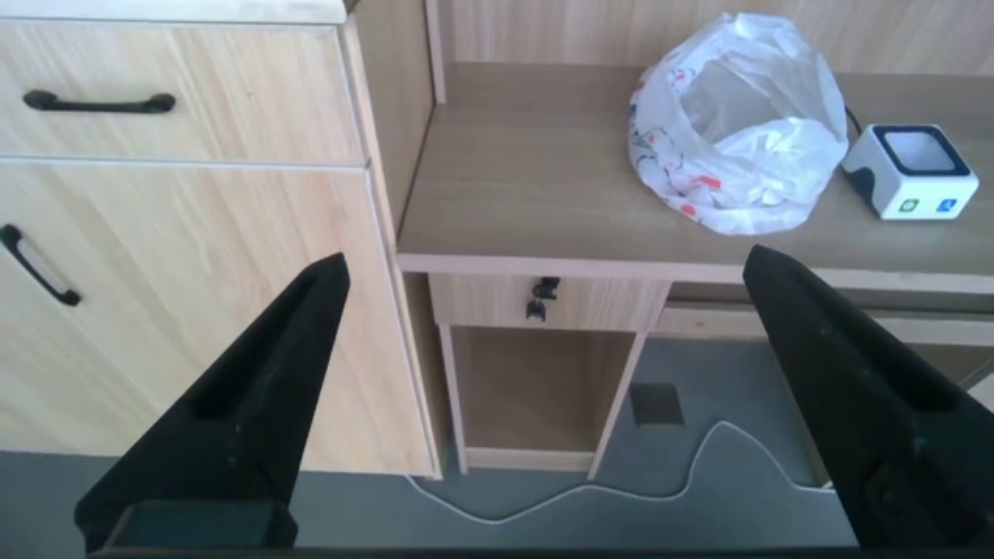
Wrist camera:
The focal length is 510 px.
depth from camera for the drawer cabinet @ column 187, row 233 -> From where the picture was taken, the drawer cabinet @ column 187, row 233 is about 510mm away.
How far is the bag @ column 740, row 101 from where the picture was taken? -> The camera depth at the bag @ column 740, row 101 is 652mm.
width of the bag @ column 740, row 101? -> The width across the bag @ column 740, row 101 works out to 233mm.
